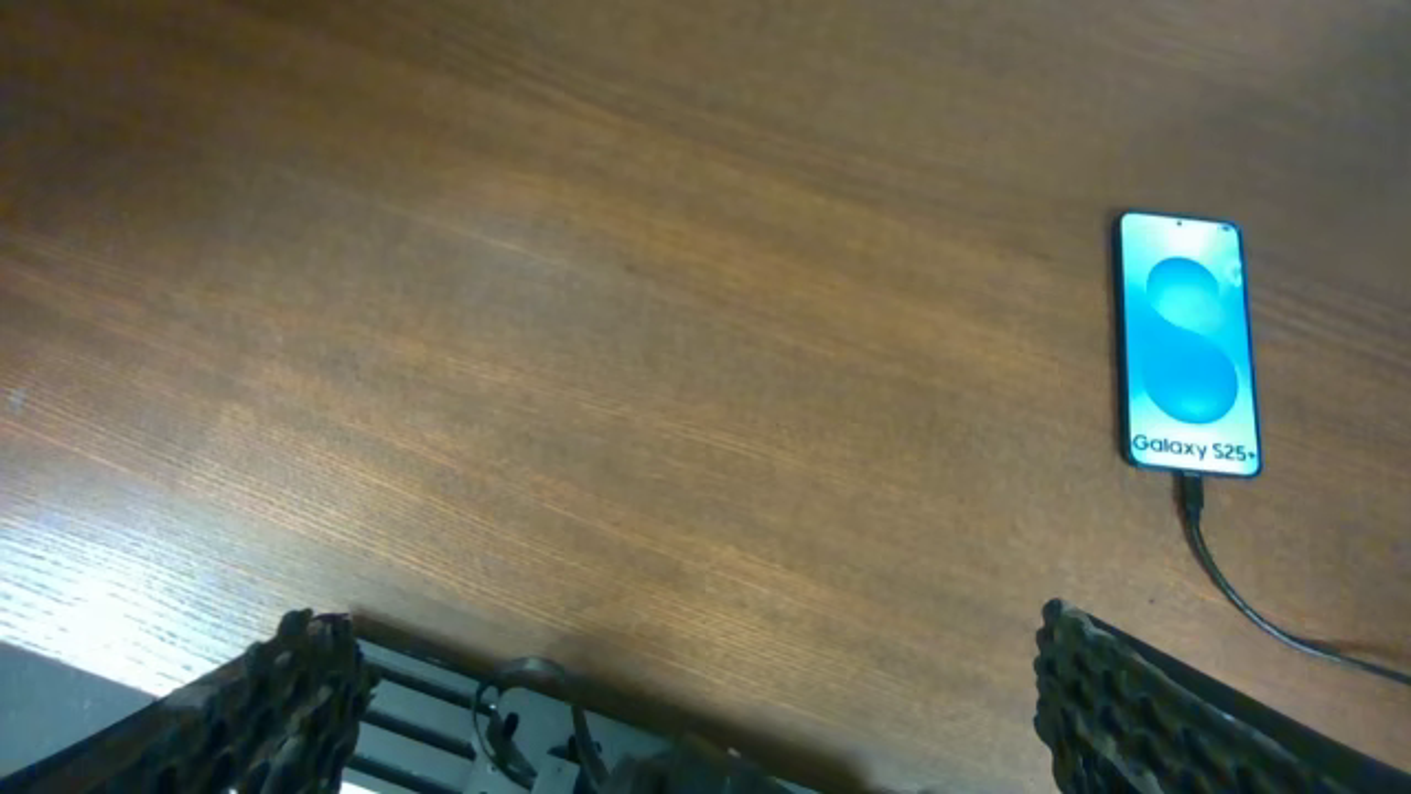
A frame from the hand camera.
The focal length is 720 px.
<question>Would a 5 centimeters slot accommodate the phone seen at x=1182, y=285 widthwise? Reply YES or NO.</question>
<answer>NO</answer>
